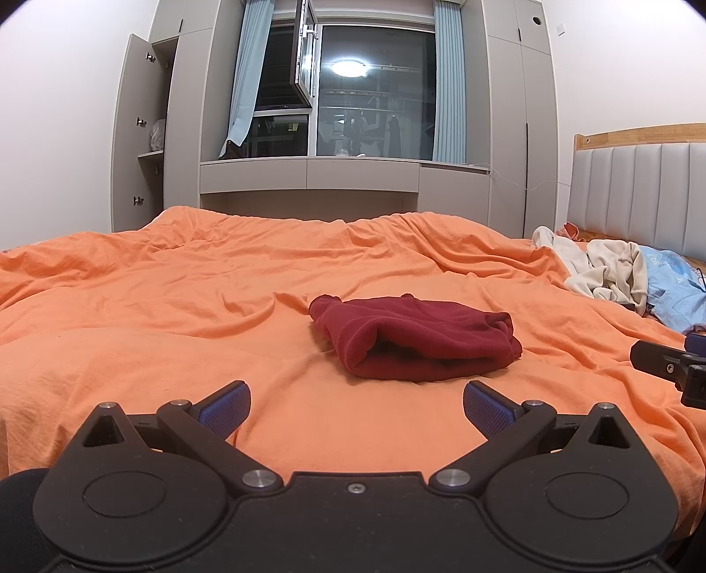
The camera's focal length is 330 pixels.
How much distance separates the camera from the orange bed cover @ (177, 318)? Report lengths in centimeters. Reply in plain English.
Roughly 51.4 cm from the viewpoint.
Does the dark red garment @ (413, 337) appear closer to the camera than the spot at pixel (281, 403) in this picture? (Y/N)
N
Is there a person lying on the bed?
No, nobody is lying on the bed.
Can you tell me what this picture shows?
A two-fingered gripper faces a bed with an orange cover and a folded dark red garment on it, in a bedroom with cabinets and a curtained window.
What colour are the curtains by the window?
The curtains are light blue.
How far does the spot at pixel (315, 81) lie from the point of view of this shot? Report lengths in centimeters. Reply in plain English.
The spot at pixel (315, 81) sits about 223.5 cm away.
